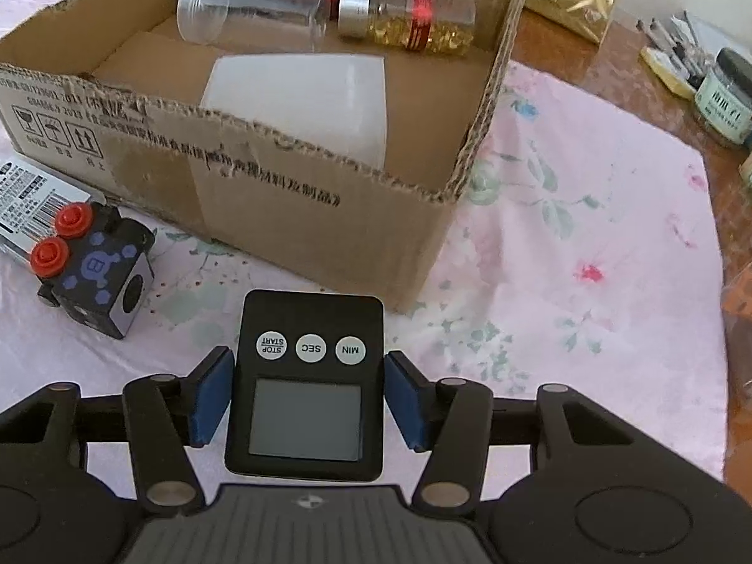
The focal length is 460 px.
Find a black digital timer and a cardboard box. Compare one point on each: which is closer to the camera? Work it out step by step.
Black digital timer: at (305, 416), depth ≈ 11.9 cm
Cardboard box: at (94, 88), depth ≈ 16.3 cm
Compare the depths: 11.9 < 16.3
Closer to the camera: black digital timer
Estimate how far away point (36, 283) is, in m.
0.198
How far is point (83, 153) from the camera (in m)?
0.201
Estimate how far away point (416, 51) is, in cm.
29.4
